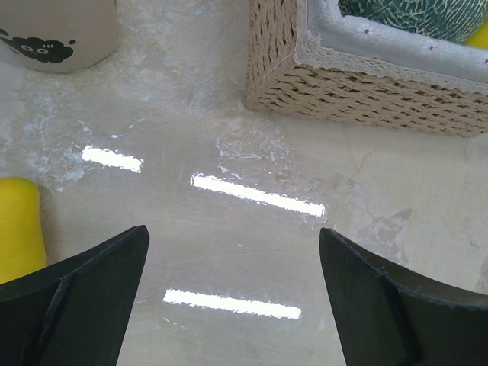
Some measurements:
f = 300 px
The yellow fruit at (23, 253) sits, compared with the wicker fruit basket at (287, 85), to the left in the photo.
Looking at the image, the yellow fruit at (23, 253) is positioned relative to the wicker fruit basket at (287, 85) in this vertical direction: down.
